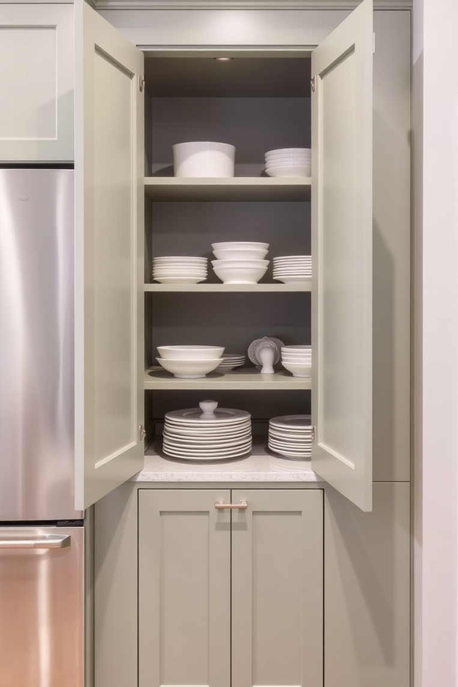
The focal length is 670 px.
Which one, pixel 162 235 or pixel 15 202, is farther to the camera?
pixel 162 235

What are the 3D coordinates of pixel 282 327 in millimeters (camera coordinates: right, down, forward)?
(214, -65, 2666)

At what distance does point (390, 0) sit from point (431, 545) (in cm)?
171

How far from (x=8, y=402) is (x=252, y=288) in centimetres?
85

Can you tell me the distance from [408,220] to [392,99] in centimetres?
39

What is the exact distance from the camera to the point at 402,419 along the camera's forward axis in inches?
83.5

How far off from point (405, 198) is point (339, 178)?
1.04 feet

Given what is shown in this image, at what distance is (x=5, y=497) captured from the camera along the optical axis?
2.04 metres

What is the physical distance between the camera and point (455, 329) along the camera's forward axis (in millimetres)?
2009

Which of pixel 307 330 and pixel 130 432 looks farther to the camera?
pixel 307 330

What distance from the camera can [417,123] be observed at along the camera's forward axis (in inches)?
80.8

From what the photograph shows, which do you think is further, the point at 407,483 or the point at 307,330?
the point at 307,330

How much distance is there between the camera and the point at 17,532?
6.71 ft

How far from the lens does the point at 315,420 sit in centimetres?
215

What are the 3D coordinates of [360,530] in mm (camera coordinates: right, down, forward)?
(420, 596, 2122)

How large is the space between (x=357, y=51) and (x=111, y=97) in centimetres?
70

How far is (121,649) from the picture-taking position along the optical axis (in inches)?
84.4

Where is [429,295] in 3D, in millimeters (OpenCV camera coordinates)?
(607, -144, 2009)

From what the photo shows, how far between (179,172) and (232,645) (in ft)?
5.18

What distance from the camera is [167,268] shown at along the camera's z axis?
232 cm

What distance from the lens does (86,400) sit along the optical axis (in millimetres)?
1792
